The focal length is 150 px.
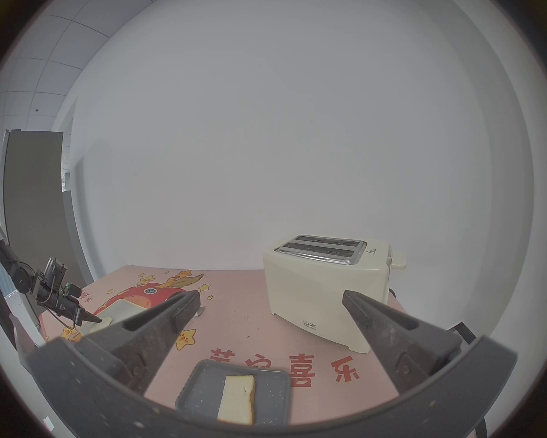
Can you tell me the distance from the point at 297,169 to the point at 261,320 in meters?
0.41

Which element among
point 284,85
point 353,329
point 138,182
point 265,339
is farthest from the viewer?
point 138,182

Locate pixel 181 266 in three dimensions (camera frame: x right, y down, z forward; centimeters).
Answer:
(-38.5, 20.1, 57.7)

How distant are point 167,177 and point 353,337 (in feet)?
2.33

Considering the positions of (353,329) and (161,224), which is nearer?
(353,329)

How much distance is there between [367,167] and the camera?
1.362ft

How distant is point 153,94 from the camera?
44.8cm

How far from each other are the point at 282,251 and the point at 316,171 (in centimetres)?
28.6

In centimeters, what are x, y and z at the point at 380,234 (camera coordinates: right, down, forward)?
(34.9, 4.9, 44.3)

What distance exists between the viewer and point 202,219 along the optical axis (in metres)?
0.52

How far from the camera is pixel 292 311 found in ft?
0.86

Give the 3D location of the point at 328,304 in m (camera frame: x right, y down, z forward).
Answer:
(0.082, 0.126, 0.204)

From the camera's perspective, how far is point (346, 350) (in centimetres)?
19.6

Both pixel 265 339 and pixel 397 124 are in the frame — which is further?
pixel 397 124

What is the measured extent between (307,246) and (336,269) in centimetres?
8.5

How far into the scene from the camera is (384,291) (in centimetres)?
15.9

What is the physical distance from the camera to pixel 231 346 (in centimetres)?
23.5

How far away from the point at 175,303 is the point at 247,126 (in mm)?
507

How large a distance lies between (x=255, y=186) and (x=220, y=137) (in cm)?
20.8

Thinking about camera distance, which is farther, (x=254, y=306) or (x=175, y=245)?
(x=175, y=245)

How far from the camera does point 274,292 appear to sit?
11.29 inches

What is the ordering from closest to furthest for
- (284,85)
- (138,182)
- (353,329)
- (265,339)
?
(353,329)
(265,339)
(284,85)
(138,182)

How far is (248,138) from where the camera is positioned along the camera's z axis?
451mm
